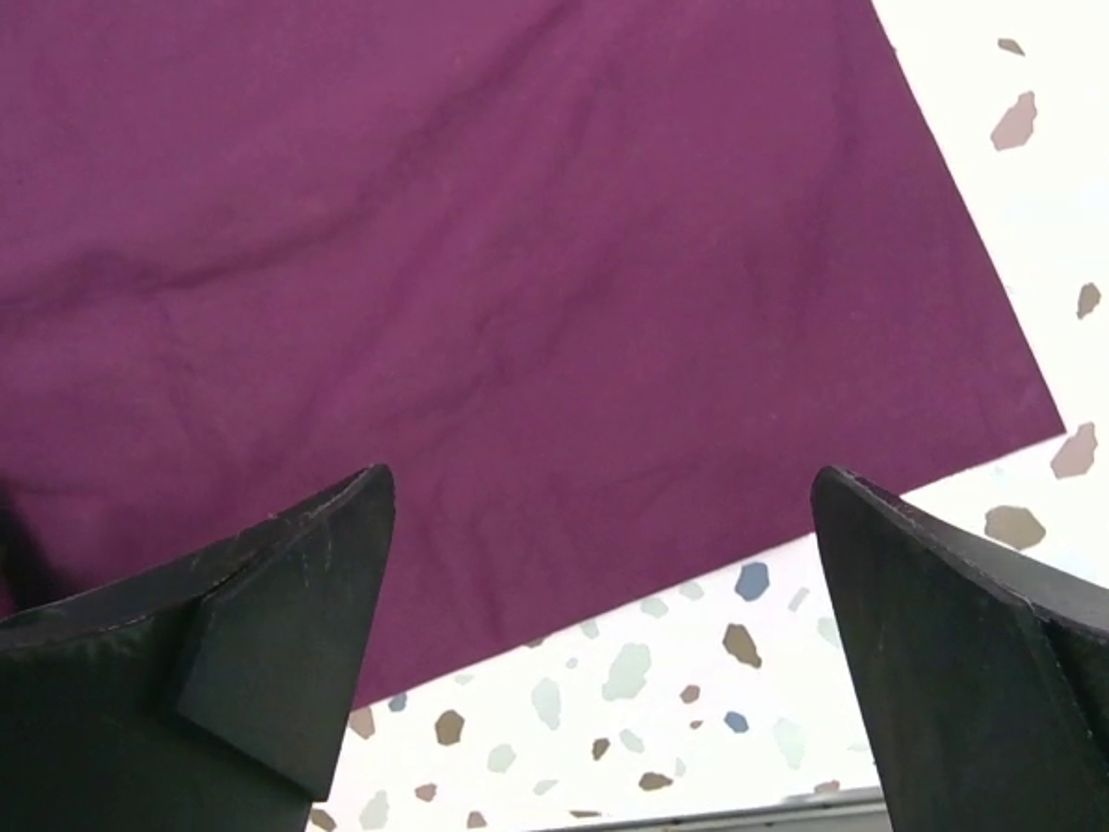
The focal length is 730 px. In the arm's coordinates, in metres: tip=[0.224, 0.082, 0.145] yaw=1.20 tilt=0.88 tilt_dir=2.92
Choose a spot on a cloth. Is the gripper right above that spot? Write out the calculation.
Cloth: at (587, 236)
Spot straight below the gripper: (668, 442)
Error right in the picture ≈ -0.030 m
Error up in the picture ≈ 0.078 m
Picture right, in the arm's axes = (cos(yaw), sin(yaw)) = (cos(1.20), sin(1.20)) = (0.362, 0.932)
Picture up, in the arm's axes = (-sin(yaw), cos(yaw)) = (-0.932, 0.362)
Move = error right × picture right + error up × picture up = -0.030 × (0.362, 0.932) + 0.078 × (-0.932, 0.362) = (-0.084, 0.000) m
New position = tip + move = (0.224, 0.082) + (-0.084, 0.000) = (0.140, 0.082) m
Length of the move = √((-0.084)² + 0.000²) = 0.084 m
Lined up (within 0.02 m)? 0.084 ≥ 0.02, so no
